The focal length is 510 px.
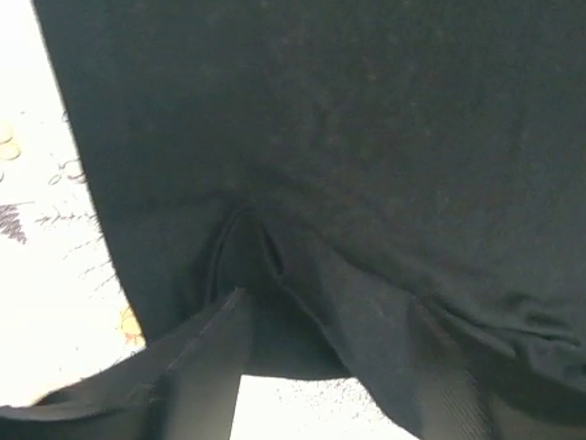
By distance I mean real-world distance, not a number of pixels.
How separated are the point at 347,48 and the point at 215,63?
0.149 ft

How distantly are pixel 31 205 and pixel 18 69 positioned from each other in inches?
1.74

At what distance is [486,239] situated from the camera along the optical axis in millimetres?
227

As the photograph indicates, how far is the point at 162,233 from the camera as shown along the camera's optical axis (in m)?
0.191

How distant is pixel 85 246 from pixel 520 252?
0.188 metres

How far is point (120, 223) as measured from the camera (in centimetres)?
18.7

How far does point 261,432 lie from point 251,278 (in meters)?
0.097

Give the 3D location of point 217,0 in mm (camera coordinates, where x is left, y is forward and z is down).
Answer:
(23, 163, -68)

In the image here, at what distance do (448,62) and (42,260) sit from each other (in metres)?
0.164

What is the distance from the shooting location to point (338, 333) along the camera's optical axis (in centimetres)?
20.6

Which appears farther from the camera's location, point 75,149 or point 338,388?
point 338,388

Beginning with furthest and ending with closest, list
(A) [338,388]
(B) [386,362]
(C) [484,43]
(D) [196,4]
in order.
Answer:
1. (A) [338,388]
2. (B) [386,362]
3. (C) [484,43]
4. (D) [196,4]

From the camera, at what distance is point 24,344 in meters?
0.199

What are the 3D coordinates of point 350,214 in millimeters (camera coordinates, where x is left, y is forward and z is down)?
(-23, 207, -2)

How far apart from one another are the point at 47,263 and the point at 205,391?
0.378 feet

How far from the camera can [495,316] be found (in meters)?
0.244

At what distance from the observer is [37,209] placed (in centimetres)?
17.8

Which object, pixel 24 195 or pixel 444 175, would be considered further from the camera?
pixel 444 175

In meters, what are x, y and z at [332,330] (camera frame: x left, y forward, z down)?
(-0.016, 0.206, 0.045)

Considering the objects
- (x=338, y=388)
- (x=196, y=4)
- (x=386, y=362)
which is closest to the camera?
(x=196, y=4)

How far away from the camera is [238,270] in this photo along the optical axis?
0.653 feet

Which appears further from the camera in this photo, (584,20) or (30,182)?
(584,20)

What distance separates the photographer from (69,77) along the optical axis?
0.534 ft
